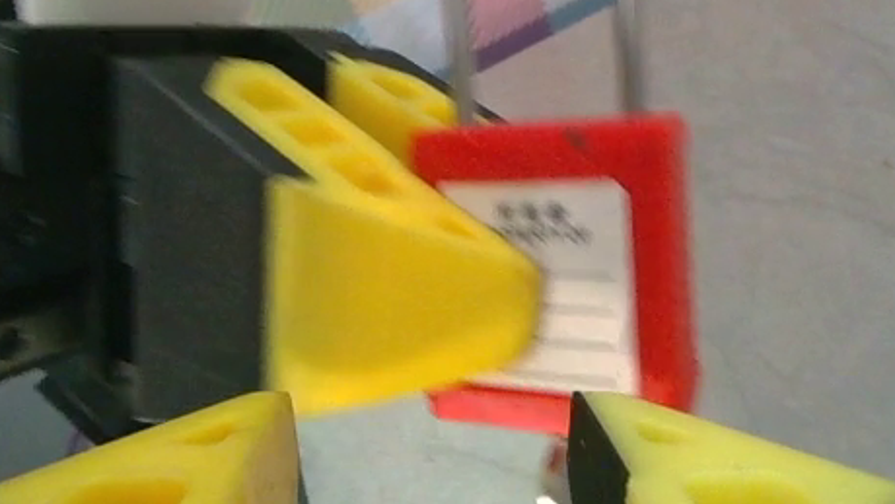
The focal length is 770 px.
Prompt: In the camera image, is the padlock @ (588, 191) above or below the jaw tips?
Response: The padlock @ (588, 191) appears above the jaw tips in the camera image.

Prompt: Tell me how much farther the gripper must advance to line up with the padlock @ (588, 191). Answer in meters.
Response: It's 0.02 meters.

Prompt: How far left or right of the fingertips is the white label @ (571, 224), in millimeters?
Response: Just about 19 millimeters to the right.

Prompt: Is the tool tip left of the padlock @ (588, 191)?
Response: Yes.

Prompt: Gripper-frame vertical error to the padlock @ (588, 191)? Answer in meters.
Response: It's 0.02 meters up.

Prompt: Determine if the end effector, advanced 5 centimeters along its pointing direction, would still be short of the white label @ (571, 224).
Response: No.

